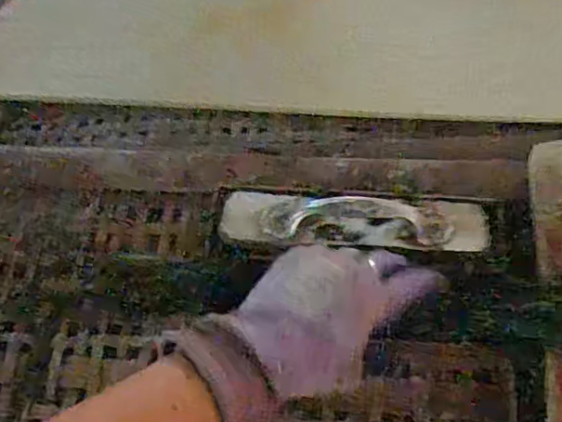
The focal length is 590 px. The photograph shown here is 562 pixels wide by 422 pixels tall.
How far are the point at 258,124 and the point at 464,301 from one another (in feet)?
0.93

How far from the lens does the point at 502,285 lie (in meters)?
0.44

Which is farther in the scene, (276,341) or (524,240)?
(524,240)

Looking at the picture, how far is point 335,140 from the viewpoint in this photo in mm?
573

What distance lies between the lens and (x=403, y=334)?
1.461 ft

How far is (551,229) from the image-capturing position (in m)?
0.45

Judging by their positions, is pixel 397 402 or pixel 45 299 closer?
pixel 397 402

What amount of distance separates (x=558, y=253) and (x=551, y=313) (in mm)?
49

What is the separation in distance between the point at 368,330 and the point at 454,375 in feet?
0.40

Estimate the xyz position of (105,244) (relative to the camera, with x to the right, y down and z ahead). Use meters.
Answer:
(-0.150, 0.029, 0.501)

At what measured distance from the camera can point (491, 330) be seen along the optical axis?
43.3cm

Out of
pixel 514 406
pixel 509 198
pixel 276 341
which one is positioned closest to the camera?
pixel 276 341

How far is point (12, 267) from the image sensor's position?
503 millimetres

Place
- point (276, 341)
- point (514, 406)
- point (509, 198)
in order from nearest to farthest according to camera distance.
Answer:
1. point (276, 341)
2. point (514, 406)
3. point (509, 198)

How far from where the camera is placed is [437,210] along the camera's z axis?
46.5 centimetres

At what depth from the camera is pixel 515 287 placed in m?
0.43

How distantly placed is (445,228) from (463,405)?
0.432ft

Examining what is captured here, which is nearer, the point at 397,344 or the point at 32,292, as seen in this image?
the point at 397,344

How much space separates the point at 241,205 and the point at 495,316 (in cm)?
21.1

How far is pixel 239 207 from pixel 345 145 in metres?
0.14

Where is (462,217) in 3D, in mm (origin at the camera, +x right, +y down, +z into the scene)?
(143, 5, 463)

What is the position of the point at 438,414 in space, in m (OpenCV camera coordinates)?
(0.116, 0.149, 0.430)

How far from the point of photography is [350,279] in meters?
0.35
